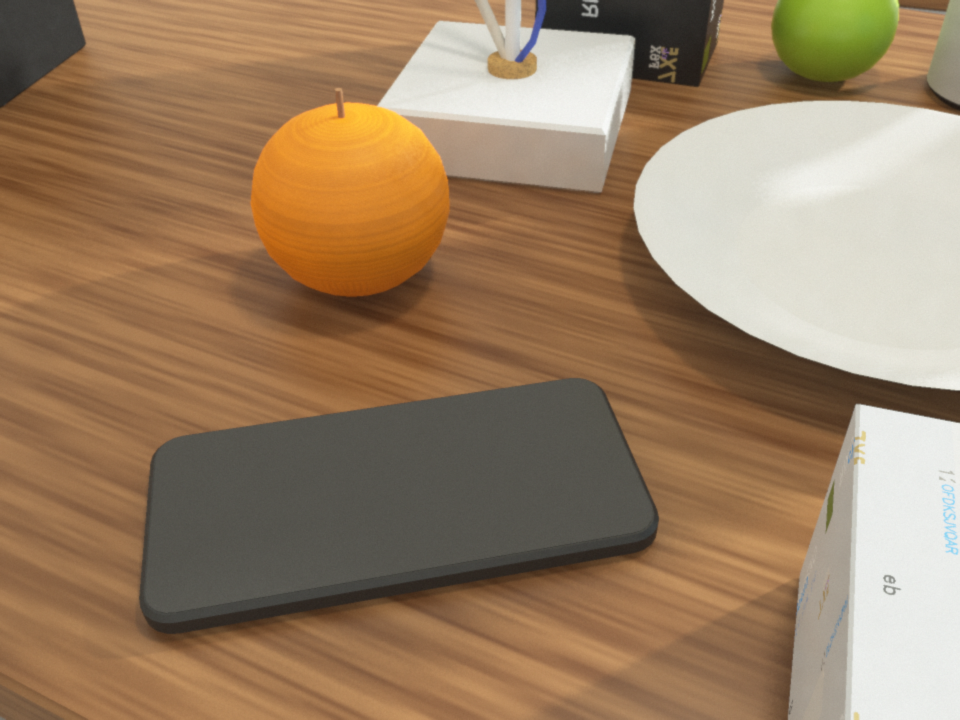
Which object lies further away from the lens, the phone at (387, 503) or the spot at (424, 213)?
That's the spot at (424, 213).
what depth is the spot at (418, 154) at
That's 33.6 cm.
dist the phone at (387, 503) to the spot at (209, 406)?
Somewhere around 8.3 cm.
